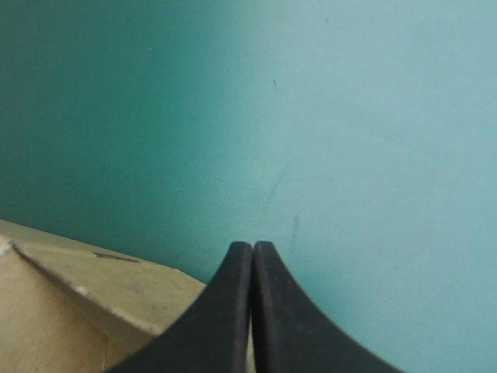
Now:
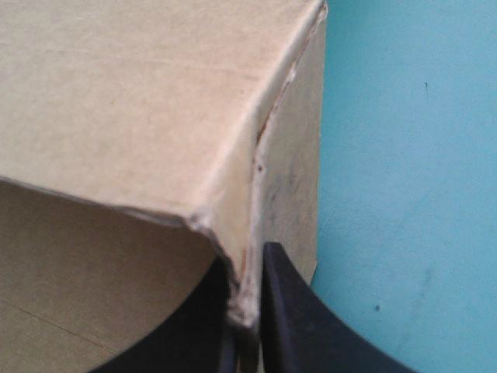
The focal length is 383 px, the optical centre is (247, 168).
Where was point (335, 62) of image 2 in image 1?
[205, 72]
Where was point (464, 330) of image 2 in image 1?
[323, 252]
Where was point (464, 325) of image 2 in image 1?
[323, 249]
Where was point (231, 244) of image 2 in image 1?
moved
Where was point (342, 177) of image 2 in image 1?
[227, 165]
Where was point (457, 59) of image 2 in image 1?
[292, 56]
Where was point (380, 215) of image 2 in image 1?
[259, 187]
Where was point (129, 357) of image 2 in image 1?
on the gripper
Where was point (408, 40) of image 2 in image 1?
[256, 46]
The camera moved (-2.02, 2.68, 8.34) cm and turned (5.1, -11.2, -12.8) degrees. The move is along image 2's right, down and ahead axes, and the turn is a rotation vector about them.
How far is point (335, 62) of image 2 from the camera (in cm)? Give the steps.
Same point in image 1: (205, 72)
Lens distortion: small
Corrected for the turn = (205, 72) rotated by (-5.1, 11.2, 12.8) degrees = (298, 109)
Parallax in y = 109 - 62 = 47 px
Pixels from centre = 109 - 168 = -59 px
Depth = (focal length * move down - pixels from centre * move ahead) / parallax = (383 * 2.68 - (-59) * 8.34) / 47 = (1026.44 - (-492.06)) / 47 = 1518.5 / 47 = 32.3 cm
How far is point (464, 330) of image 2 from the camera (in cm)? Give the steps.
Same point in image 1: (323, 252)
Lens distortion: small
Corrected for the turn = (323, 252) rotated by (-5.1, 11.2, 12.8) degrees = (381, 319)
Parallax in x = 381 - 464 = -83 px
Pixels from centre = 381 - 247 = 134 px
Depth = (focal length * move right - pixels from centre * move ahead) / parallax = (383 * (-2.02) - 134 * 8.34) / (-83) = (-773.66 - 1117.56) / (-83) = -1891.22 / (-83) = 22.8 cm
